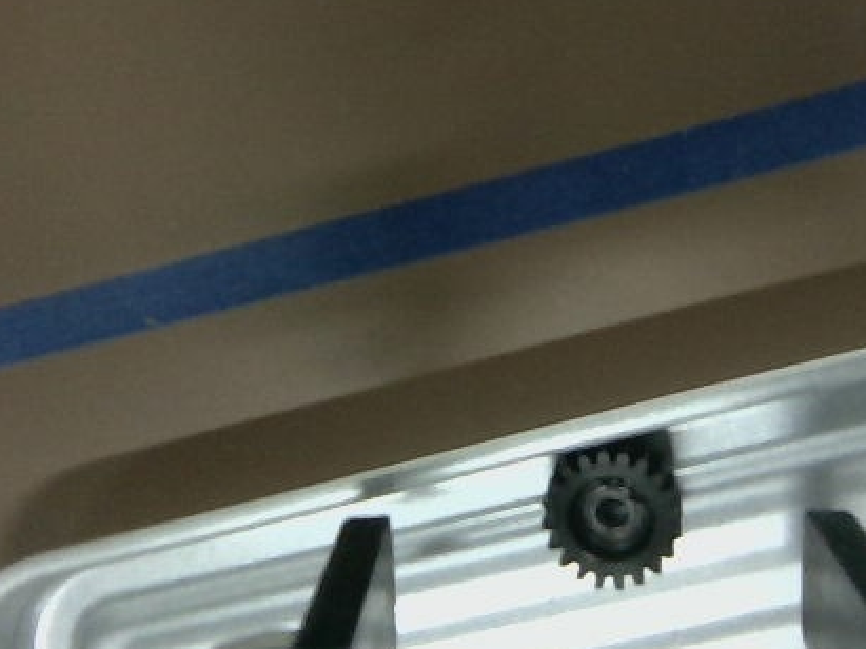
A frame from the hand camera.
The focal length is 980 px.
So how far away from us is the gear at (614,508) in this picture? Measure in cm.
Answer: About 15 cm.
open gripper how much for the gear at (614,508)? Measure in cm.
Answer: That'd be about 2 cm.
